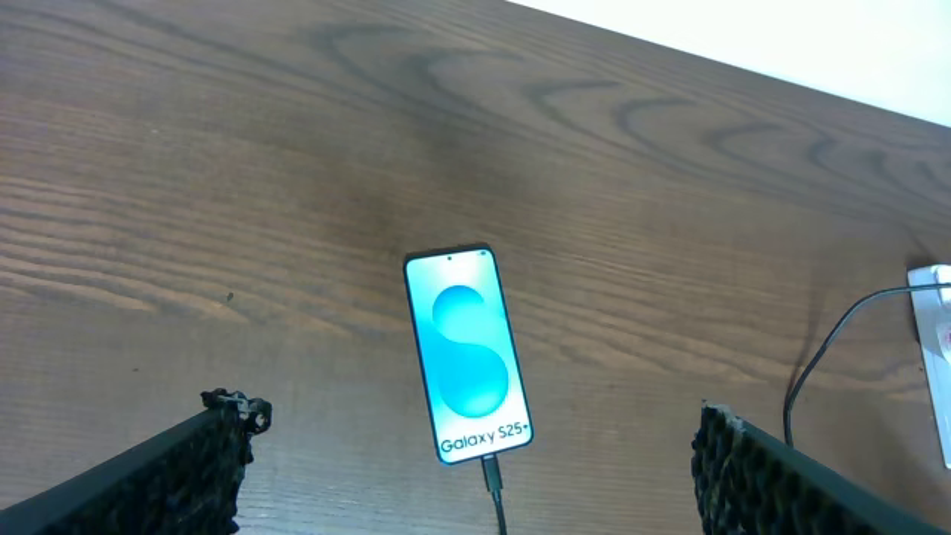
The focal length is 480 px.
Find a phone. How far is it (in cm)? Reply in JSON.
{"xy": [473, 387], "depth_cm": 36.9}
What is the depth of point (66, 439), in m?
0.306
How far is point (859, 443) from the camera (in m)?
0.453
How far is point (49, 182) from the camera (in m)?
0.342
